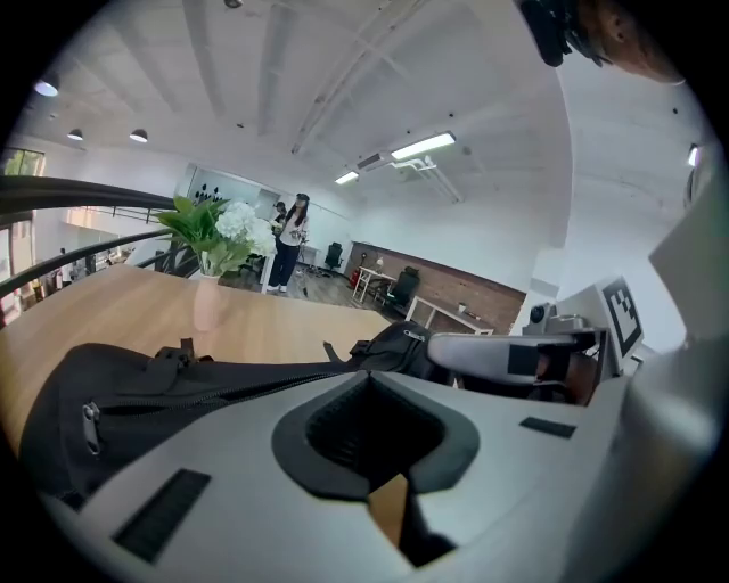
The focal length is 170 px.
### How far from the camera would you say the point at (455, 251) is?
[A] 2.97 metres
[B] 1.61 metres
A

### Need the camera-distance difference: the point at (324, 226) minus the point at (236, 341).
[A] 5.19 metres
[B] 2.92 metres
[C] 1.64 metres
A

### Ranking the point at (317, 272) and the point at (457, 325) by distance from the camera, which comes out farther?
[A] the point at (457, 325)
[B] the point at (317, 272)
B

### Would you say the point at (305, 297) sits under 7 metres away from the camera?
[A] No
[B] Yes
B

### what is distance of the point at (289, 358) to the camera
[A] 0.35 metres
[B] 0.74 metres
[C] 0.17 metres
A

